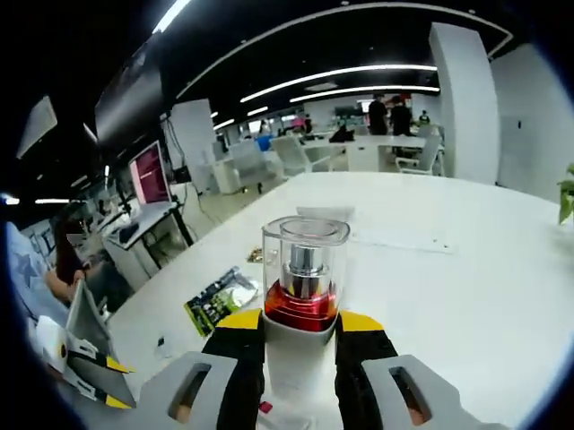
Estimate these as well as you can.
the spot at (422, 204) vs the spot at (361, 103), which is further away
Use a full sentence.
Between the spot at (422, 204) and the spot at (361, 103), the greater distance from the camera belongs to the spot at (361, 103).
The spot at (417, 214) and the spot at (360, 143): which one is nearer to the camera? Use a full sentence.
Checking the spot at (417, 214) against the spot at (360, 143), the one with less depth is the spot at (417, 214).
Find the depth of the spot at (430, 158). Answer in m. Use a full sentence.
The spot at (430, 158) has a depth from the camera of 1.37m.
Is the spot at (421, 90) more than 7m from where the picture was taken?
no
How far is the spot at (430, 158) from the spot at (421, 90)? Answer in m. Use a full sentence.
The spot at (421, 90) lies at a distance from the spot at (430, 158) of about 3.65m.
